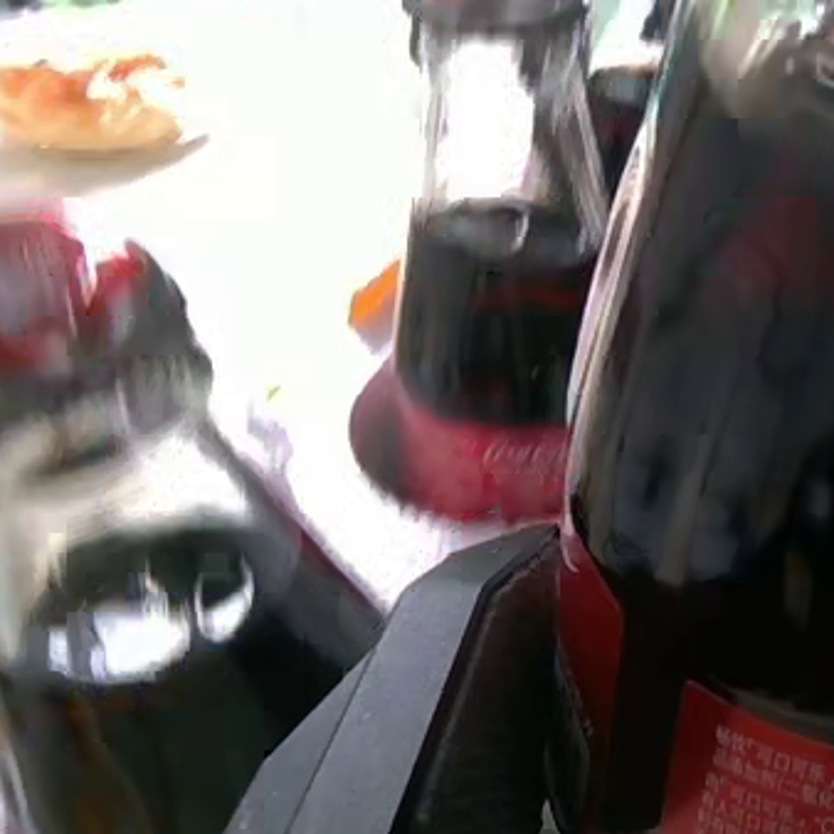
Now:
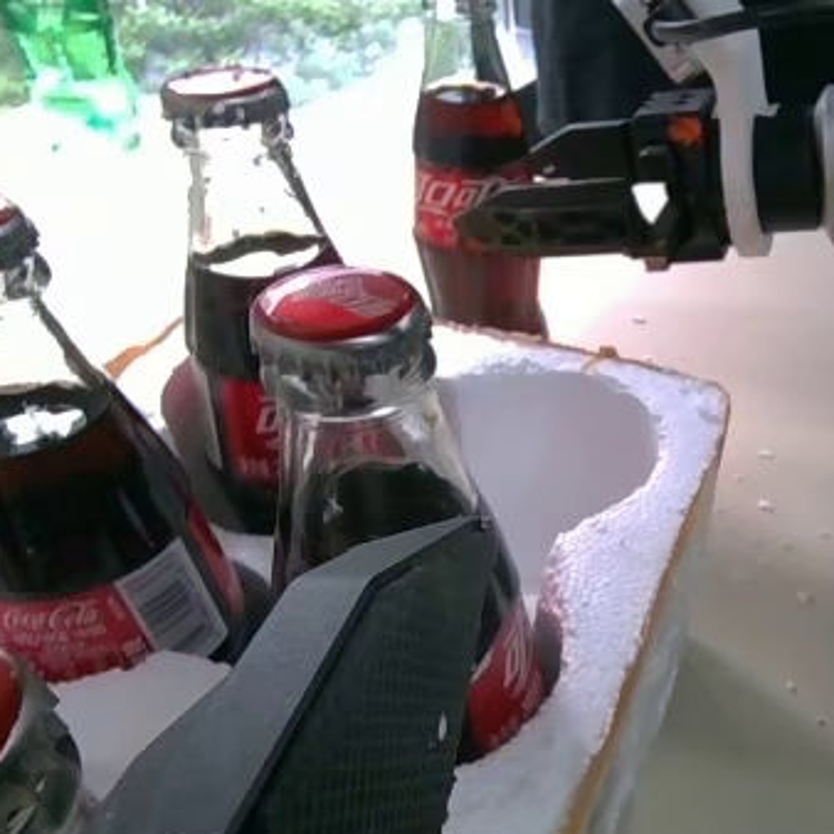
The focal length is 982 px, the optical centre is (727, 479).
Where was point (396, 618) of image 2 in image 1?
on the gripper
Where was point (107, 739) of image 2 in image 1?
hidden
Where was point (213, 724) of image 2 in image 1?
on the gripper
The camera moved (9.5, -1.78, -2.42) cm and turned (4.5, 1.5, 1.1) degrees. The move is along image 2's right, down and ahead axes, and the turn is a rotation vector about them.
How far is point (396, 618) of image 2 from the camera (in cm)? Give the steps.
Same point in image 1: it moves with the camera, so can't triangulate
Estimated depth ≈ 7.7 cm
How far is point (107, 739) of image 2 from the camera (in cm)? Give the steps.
Same point in image 1: hidden, so can't triangulate
Estimated depth ≈ 18.1 cm
